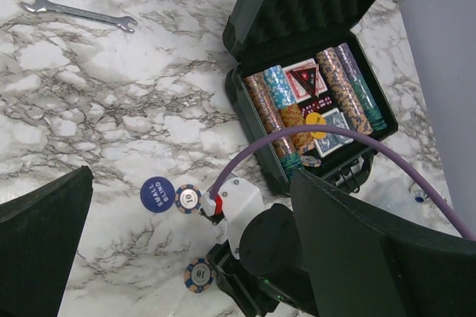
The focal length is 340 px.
The forward offset of the wrench at pixel 42,5 from the gripper's fingertips along the tool axis is 33 centimeters.
Measured against the claw, the blue small-blind disc at pixel 157,193 lies left.
The left-right offset of the wrench at pixel 42,5 with respect to the end effector is 21 centimeters to the left.
From the viewpoint of this photo, the blue small-blind disc at pixel 157,193 is 45 centimeters away.
